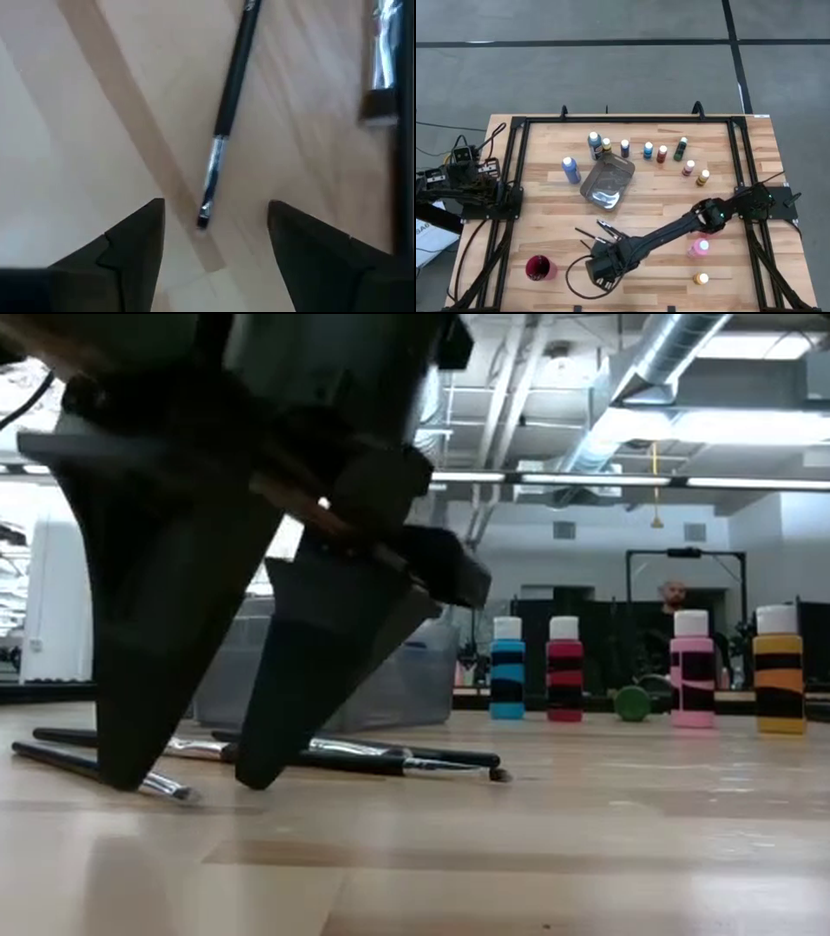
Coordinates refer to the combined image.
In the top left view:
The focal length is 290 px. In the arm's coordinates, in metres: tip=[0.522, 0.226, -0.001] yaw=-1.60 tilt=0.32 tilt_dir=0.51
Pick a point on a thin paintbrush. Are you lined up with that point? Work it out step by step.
Thin paintbrush: at (228, 107)
Where the gripper would land: (219, 208)
Offset right in the image ≈ 0.003 m
Offset up in the image ≈ 0.038 m
Image right, in the arm's axes = (cos(yaw), sin(yaw)) = (cos(-1.60), sin(-1.60)) = (-0.029, -1.000)
Image up, in the arm's axes = (-sin(yaw), cos(yaw)) = (1.000, -0.029)
Move = offset right × image right + offset up × image up = 0.003 × (-0.029, -1.000) + 0.038 × (1.000, -0.029) = (0.038, -0.004) m
New position = tip + move = (0.522, 0.226) + (0.038, -0.004) = (0.560, 0.222) m
Distance to move = √(0.038² + (-0.004)²) = 0.038 m
Lined up (within 0.02 m)? 0.038 ≥ 0.02, so no
